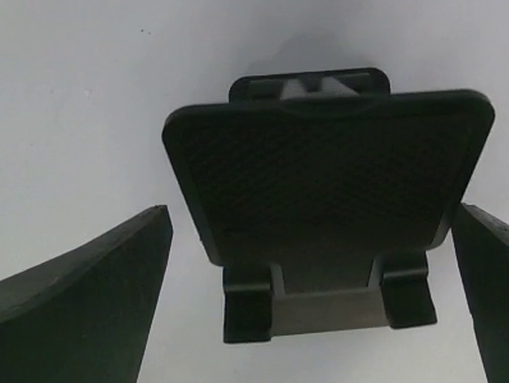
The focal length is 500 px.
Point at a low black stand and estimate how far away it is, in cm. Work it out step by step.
Position in the image: (321, 181)
Endpoints: (192, 215), (464, 189)
Size in pixels = sqrt((464 - 192)^2 + (215 - 189)^2) = 273 px
True size: about 6.7 cm
Depth = focal length * true size / size in pixels = 500 * 6.7 / 273 = 12.3 cm
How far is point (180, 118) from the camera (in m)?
0.098
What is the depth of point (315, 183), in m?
0.117
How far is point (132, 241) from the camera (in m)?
0.118
